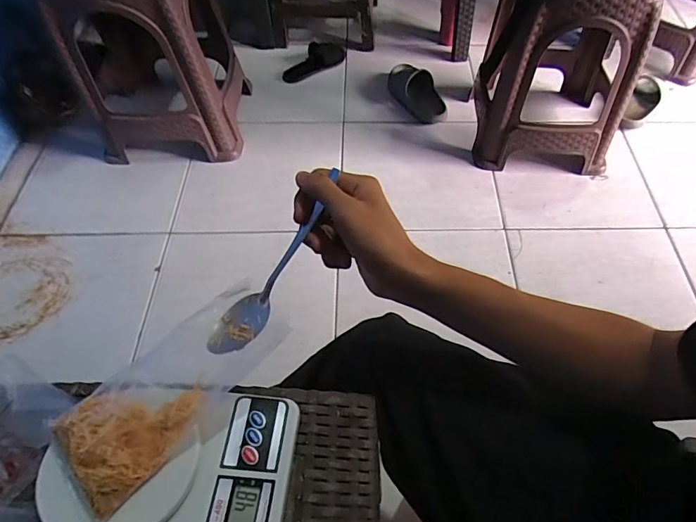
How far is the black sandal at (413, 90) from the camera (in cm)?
131.9
